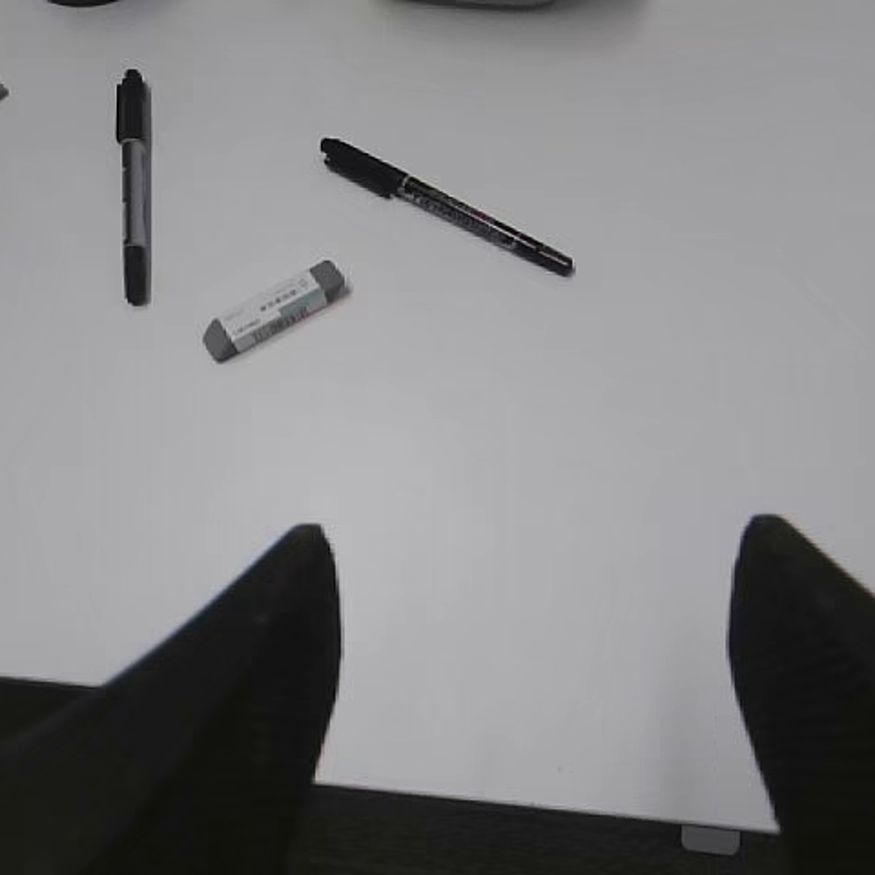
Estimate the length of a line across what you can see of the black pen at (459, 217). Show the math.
Real span ≈ 13.7 cm
Edges: (321, 148), (572, 273)
Apparent span = √((572 − 321)² + (273 − 148)²) = 280 px
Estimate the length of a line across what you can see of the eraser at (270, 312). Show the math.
Real span ≈ 6.5 cm
Edges: (208, 347), (342, 273)
Apparent span = √((342 − 208)² + (347 − 273)²) = 153 px
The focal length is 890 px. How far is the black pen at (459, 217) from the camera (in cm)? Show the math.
Depth = focal length × real span / apparent span = 890 × 13.7 / 280 = 43.5 cm
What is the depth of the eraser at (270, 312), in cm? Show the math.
Depth = focal length × real span / apparent span = 890 × 6.5 / 153 = 37.8 cm
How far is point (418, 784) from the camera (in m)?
0.310
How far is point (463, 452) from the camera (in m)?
0.366
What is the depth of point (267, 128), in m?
0.447
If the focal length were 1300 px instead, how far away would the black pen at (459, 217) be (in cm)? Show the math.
Depth = focal length × real span / apparent span = 1300 × 13.7 / 280 = 63.6 cm
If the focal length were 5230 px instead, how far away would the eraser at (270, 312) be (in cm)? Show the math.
Depth = focal length × real span / apparent span = 5230 × 6.5 / 153 = 222.2 cm
